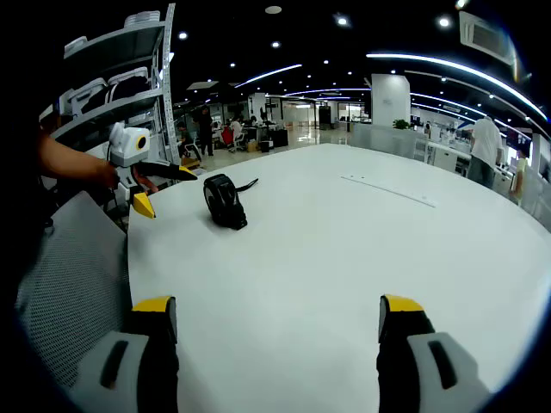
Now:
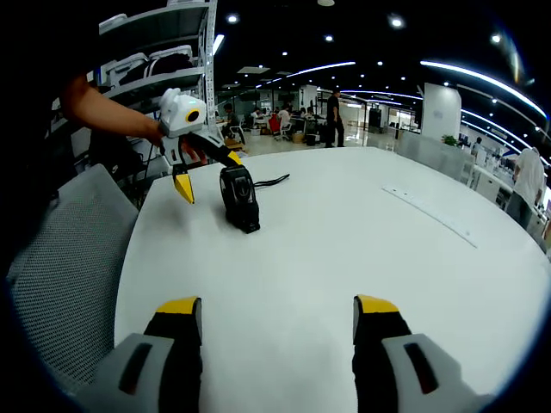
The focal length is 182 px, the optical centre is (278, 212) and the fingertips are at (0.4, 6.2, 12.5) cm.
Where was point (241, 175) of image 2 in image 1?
[225, 182]
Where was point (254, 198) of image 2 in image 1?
[237, 200]
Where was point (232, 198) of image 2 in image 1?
[220, 202]
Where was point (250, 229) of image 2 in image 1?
[240, 225]
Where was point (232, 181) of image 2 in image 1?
[219, 188]
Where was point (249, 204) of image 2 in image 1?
[234, 205]
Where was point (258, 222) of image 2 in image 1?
[245, 219]
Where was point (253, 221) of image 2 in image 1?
[242, 218]
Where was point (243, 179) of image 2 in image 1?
[227, 184]
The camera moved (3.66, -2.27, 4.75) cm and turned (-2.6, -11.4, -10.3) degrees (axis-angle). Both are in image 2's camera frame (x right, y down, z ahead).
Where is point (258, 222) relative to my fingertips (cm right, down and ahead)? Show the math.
Match in image 1: (245, 219)
Lens distortion: small
Without the rotation = (245, 219) rotated by (2.6, 11.4, 10.3) degrees = (281, 208)
Shift in x = 281 - 258 = 23 px
Pixels from centre = 281 - 278 = 3 px
Depth = (focal length * move right - pixels from centre * move ahead) / shift = (182 * 3.66 - 3 * 4.75) / 23 = (666.12 - 14.25) / 23 = 651.87 / 23 = 28.3 cm
Right of the camera = (x - centre x) * depth / focal length = (258 - 278) * 28.3 / 182 = -3.1 cm
Down from the camera = (y - centre y) * depth / focal length = (222 - 212) * 28.3 / 182 = 1.6 cm
Offset = (right, down, depth) - fingertips = (-3.1, 1.6, 28.3) - (0.4, 6.2, 12.5) = (-3.5, -4.6, 15.8) cm
Between the fingers? no
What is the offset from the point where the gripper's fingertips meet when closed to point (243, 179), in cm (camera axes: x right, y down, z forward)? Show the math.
Match in image 1: (227, 184)
Lens distortion: small
Without the rotation = (227, 184) rotated by (2.6, 11.4, 10.3) degrees = (270, 171)
Shift in x = 270 - 243 = 27 px
Pixels from centre = 270 - 278 = -8 px
Depth = (focal length * move right - pixels from centre * move ahead) / shift = (182 * 3.66 - (-8) * 4.75) / 27 = (666.12 - (-38)) / 27 = 704.12 / 27 = 26.1 cm
Right of the camera ~ -5.2 cm
Down from the camera ~ -4.9 cm
Offset = (right, down, depth) - fingertips = (-5.2, -4.9, 26.1) - (0.4, 6.2, 12.5) = (-5.6, -11.1, 13.6) cm
Between the fingers? no
